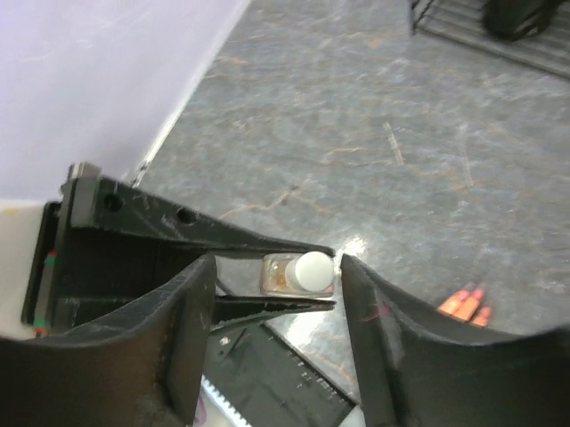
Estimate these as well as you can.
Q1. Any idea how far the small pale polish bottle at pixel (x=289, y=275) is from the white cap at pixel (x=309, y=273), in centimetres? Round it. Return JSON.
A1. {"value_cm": 1}

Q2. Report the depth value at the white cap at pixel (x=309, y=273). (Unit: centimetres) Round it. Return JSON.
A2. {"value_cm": 16}

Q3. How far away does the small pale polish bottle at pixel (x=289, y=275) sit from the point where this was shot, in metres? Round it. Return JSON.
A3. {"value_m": 0.16}

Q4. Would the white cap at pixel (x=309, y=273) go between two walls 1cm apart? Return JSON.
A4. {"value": false}

